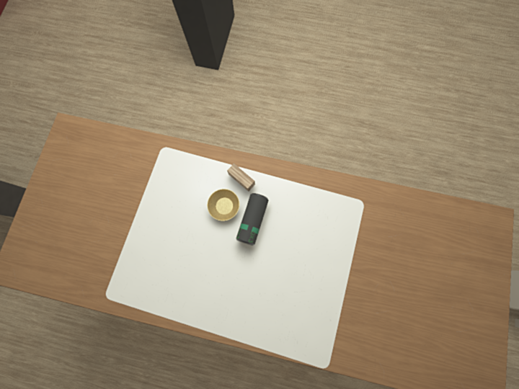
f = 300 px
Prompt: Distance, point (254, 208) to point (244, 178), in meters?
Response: 0.09 m

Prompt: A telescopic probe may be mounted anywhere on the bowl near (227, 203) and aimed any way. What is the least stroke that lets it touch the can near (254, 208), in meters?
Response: 0.02 m

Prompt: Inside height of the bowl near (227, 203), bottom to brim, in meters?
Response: 0.02 m

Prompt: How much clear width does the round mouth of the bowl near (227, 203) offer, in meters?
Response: 0.09 m

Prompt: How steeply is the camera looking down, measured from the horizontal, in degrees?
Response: 77°

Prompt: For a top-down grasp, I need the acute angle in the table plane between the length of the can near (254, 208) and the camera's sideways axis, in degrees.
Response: 72°

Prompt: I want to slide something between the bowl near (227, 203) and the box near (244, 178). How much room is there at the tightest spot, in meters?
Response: 0.03 m

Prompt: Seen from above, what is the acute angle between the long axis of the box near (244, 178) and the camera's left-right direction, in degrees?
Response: 41°

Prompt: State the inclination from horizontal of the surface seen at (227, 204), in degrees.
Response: 0°

